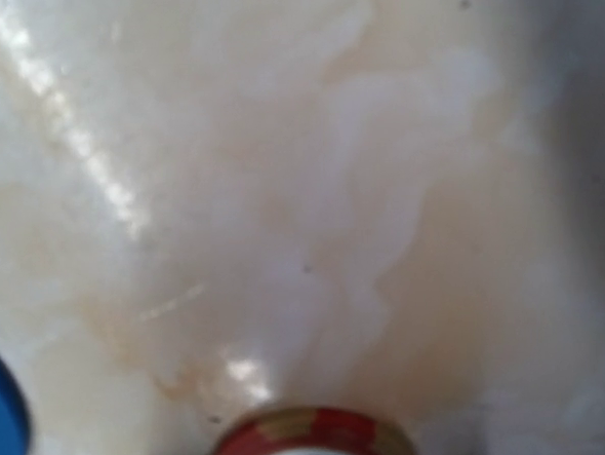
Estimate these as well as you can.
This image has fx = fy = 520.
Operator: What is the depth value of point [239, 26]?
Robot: around 6.3 cm
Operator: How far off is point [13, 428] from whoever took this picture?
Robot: around 8.7 cm
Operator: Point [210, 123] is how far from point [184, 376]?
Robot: around 4.2 cm
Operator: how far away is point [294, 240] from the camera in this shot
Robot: around 7.4 cm
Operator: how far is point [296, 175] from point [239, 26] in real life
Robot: around 2.1 cm
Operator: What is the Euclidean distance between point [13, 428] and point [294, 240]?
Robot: around 6.5 cm
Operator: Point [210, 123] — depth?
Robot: around 6.8 cm
